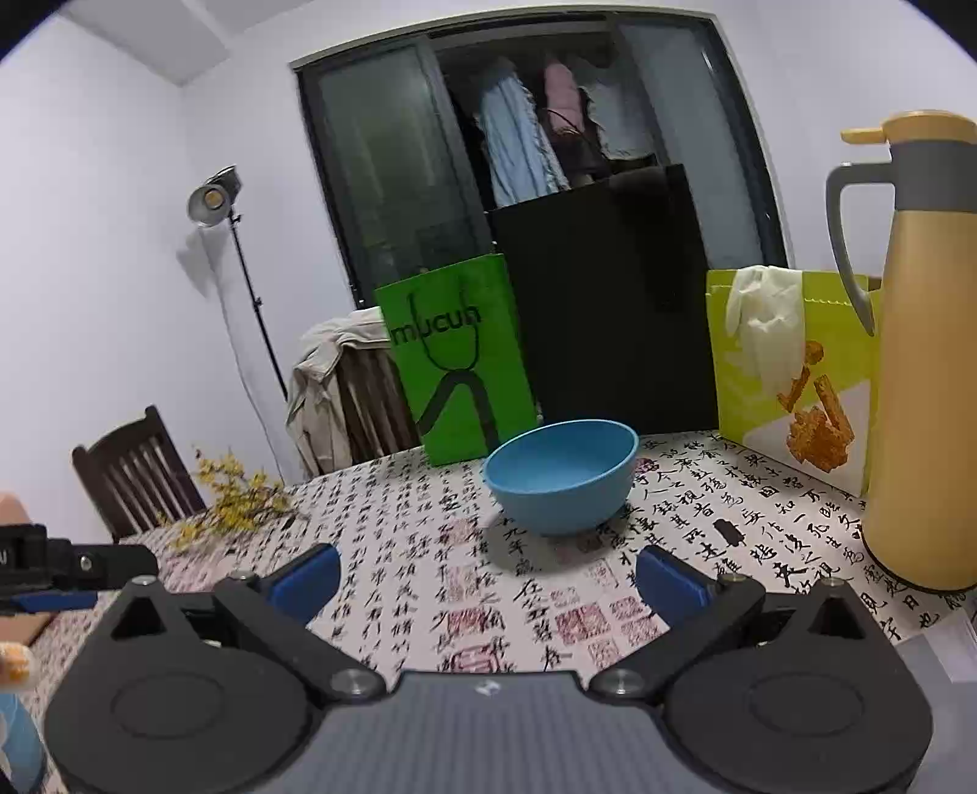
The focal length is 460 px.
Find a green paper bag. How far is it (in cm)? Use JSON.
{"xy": [452, 326], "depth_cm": 60.3}
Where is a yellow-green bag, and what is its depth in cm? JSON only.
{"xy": [816, 428], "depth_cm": 35.6}
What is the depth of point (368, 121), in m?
1.76
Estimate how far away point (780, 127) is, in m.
1.75
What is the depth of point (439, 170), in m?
1.90
